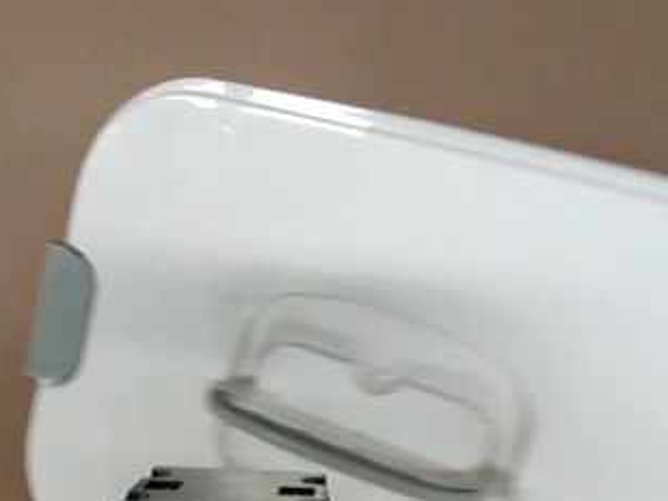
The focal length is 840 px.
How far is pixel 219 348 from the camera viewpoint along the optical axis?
1.162ft

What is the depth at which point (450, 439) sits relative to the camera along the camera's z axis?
0.315 m

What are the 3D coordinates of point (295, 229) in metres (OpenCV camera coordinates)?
(-0.016, -0.008, 0.341)

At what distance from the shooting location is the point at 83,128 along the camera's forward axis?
57.6 centimetres

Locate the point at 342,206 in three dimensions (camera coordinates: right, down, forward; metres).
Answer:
(0.003, -0.017, 0.333)

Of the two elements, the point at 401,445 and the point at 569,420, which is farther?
the point at 401,445

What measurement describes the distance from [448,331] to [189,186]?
127 millimetres

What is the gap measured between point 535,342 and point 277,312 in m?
0.104

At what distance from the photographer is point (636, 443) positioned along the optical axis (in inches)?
11.40

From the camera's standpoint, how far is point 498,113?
466 mm

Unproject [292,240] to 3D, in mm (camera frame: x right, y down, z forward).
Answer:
(-17, -3, 341)

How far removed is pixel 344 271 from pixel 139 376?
0.110 m

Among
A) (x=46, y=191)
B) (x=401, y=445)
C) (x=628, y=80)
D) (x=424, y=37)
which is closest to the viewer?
(x=401, y=445)

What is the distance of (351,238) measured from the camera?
332 millimetres

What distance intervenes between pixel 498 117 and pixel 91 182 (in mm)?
219

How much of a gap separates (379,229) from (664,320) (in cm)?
10.7

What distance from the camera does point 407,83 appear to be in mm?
487

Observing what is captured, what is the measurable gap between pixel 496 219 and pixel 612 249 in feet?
0.137

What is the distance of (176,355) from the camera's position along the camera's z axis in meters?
0.363

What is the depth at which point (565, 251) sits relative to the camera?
0.300 meters

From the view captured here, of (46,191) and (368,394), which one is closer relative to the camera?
(368,394)

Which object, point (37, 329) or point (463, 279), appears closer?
point (463, 279)

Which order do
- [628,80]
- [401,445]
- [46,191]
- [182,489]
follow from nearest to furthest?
[182,489], [401,445], [628,80], [46,191]
